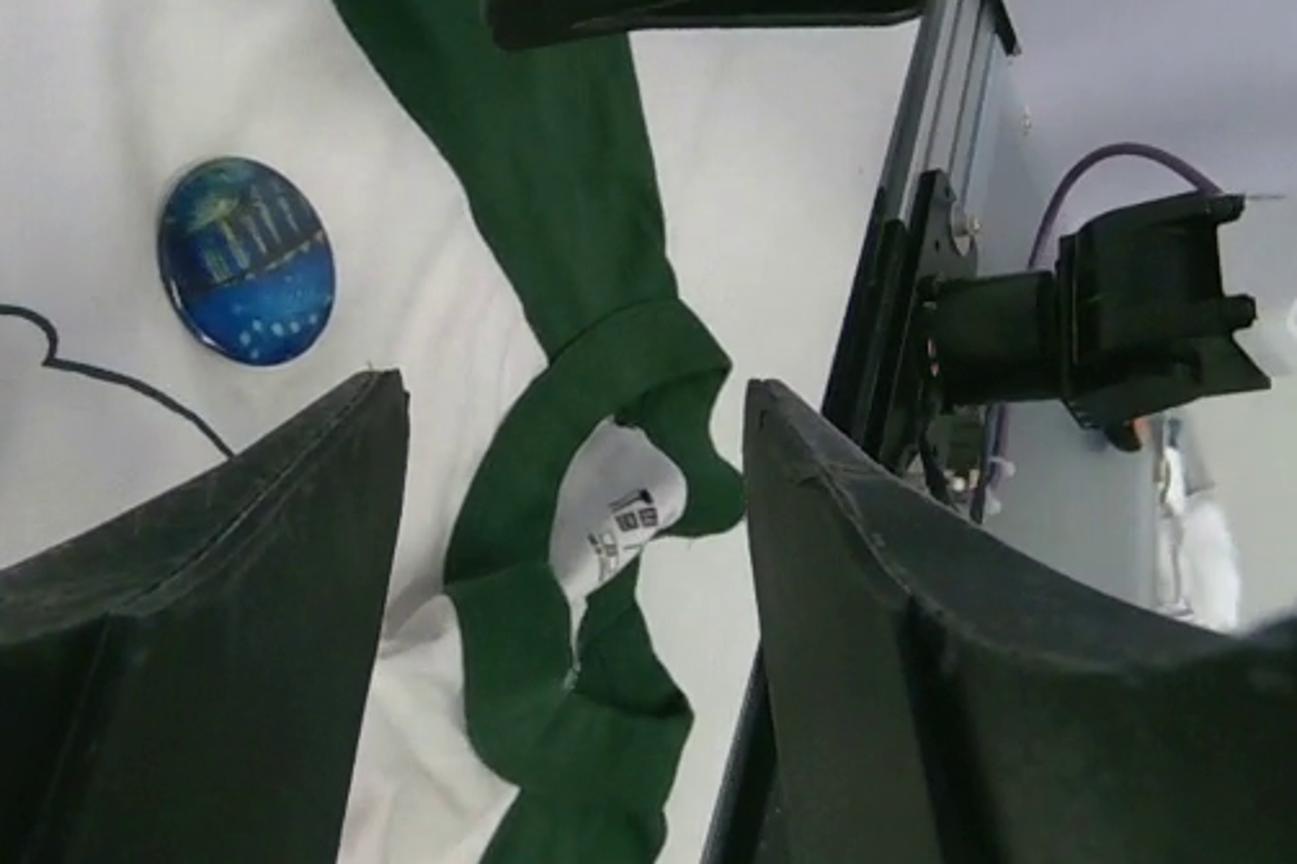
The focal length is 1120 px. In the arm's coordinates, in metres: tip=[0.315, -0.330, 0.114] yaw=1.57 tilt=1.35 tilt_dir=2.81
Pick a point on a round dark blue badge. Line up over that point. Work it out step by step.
Round dark blue badge: pixel (248, 256)
Spot straight below the gripper: (131, 445)
Gap right in the picture ≈ 0.018 m
Gap up in the picture ≈ 0.041 m
Picture right, in the arm's axes = (cos(yaw), sin(yaw)) = (cos(1.57), sin(1.57)) = (0.001, 1.000)
Picture up, in the arm's axes = (-sin(yaw), cos(yaw)) = (-1.000, 0.001)
Move = gap right · picture right + gap up · picture up = 0.018 · (0.001, 1.000) + 0.041 · (-1.000, 0.001) = (-0.041, 0.018) m
Goal = tip + move = (0.315, -0.330) + (-0.041, 0.018) = (0.274, -0.312) m
Length of the move = √((-0.041)² + 0.018²) = 0.045 m
Lined up before the move (within 0.02 m)? 0.045 ≥ 0.02, so no
